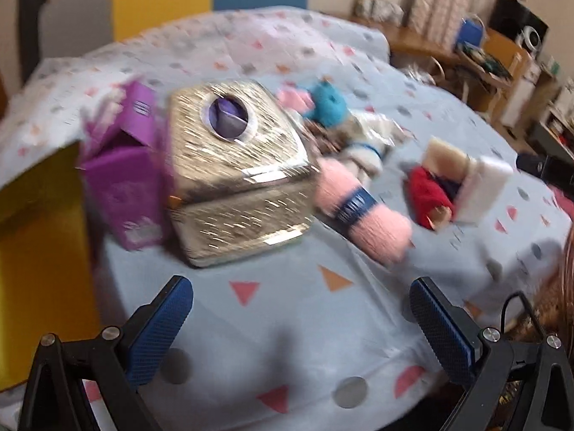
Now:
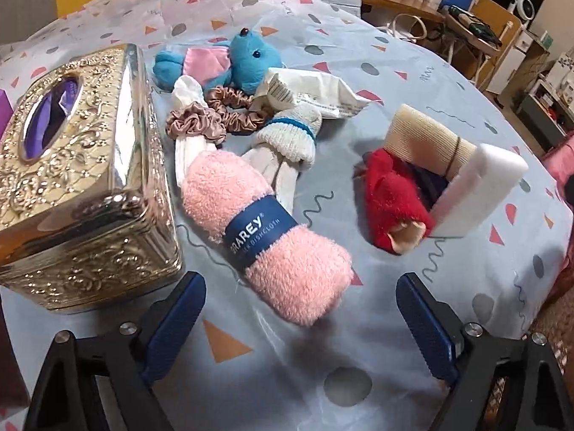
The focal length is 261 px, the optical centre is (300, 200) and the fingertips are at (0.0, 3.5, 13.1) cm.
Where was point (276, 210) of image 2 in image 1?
[367, 195]
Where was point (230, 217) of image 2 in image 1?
[342, 196]
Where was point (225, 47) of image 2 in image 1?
[307, 92]
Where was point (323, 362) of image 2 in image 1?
[399, 291]
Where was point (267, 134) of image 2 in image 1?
[353, 153]
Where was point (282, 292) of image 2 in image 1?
[376, 240]
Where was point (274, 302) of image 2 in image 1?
[371, 248]
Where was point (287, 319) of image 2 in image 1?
[379, 260]
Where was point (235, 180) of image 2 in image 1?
[344, 176]
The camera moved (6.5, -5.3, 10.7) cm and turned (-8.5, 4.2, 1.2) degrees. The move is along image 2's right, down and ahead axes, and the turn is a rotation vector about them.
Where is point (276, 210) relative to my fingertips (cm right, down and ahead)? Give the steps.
Match in image 1: (367, 195)
Lens distortion: small
Corrected for the turn = (367, 195) rotated by (8.5, -4.2, -1.2) degrees = (347, 155)
Disparity in x = 347 - 276 = 71 px
Pixels from centre = 347 - 300 = 47 px
Depth = (focal length · move right - pixels from centre · move ahead) / disparity = (261 · 6.5 - 47 · 10.7) / 71 = (1696.5 - 502.9) / 71 = 1193.6 / 71 = 16.8 cm
Right of the camera = (x - centre x) · depth / focal length = (276 - 300) · 16.8 / 261 = -1.5 cm
Down from the camera = (y - centre y) · depth / focal length = (210 - 200) · 16.8 / 261 = 0.6 cm
From the fingertips = (right, down, depth) - fingertips = (-1.5, 0.6, 16.8) - (0.0, 3.5, 13.1) = (-1.5, -2.9, 3.7) cm
Is that point where the fingertips would close? no
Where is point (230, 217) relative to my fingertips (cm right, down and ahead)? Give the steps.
Match in image 1: (342, 196)
Lens distortion: small
Corrected for the turn = (342, 196) rotated by (8.5, -4.2, -1.2) degrees = (322, 156)
Disparity in x = 322 - 230 = 92 px
Pixels from centre = 322 - 300 = 22 px
Depth = (focal length · move right - pixels from centre · move ahead) / disparity = (261 · 6.5 - 22 · 10.7) / 92 = (1696.5 - 235.4) / 92 = 1461.1 / 92 = 15.9 cm
Right of the camera = (x - centre x) · depth / focal length = (230 - 300) · 15.9 / 261 = -4.3 cm
Down from the camera = (y - centre y) · depth / focal length = (217 - 200) · 15.9 / 261 = 1.0 cm
From the fingertips = (right, down, depth) - fingertips = (-4.3, 1.0, 15.9) - (0.0, 3.5, 13.1) = (-4.3, -2.5, 2.8) cm
Is that point where the fingertips would close? no
